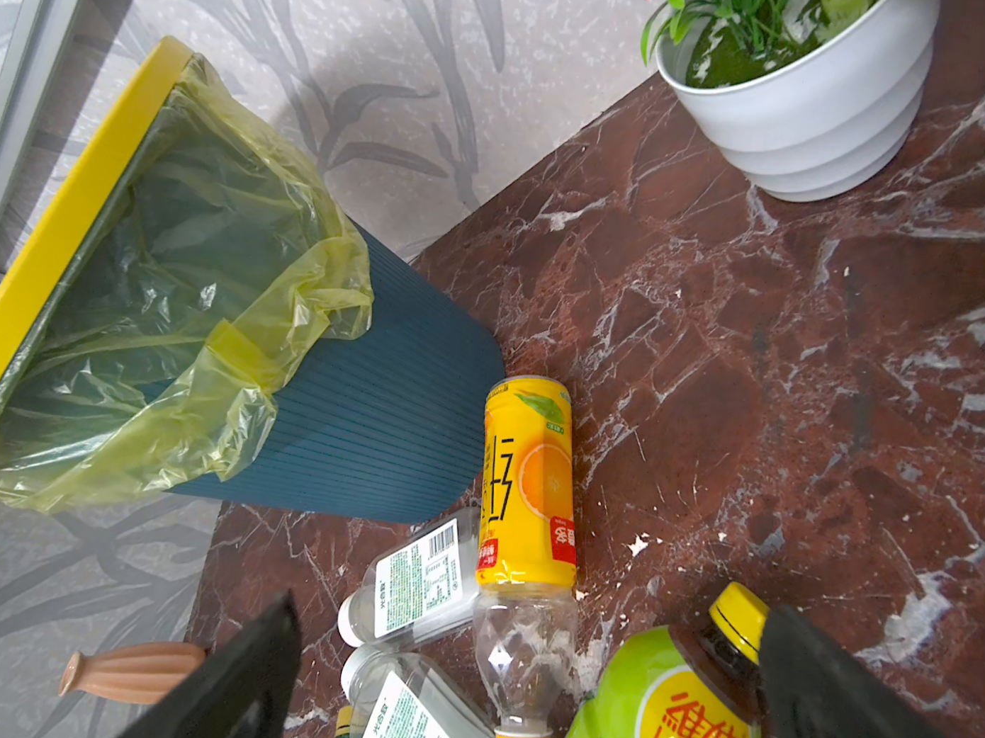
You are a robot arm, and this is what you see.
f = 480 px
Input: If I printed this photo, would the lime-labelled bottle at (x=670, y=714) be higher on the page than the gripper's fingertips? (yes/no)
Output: No.
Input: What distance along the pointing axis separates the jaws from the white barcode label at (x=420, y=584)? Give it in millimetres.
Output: About 179 mm.
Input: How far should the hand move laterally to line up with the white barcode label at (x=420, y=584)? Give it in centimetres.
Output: About 7 cm to the left, I think.
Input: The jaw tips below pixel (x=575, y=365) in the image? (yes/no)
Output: Yes.
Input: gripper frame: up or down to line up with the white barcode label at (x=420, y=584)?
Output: Move the gripper down.
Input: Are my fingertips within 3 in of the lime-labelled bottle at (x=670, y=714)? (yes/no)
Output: No
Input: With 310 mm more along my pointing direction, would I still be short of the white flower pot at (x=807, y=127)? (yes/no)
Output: No
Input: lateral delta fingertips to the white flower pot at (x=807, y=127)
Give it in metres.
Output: 0.15 m to the right, roughly.
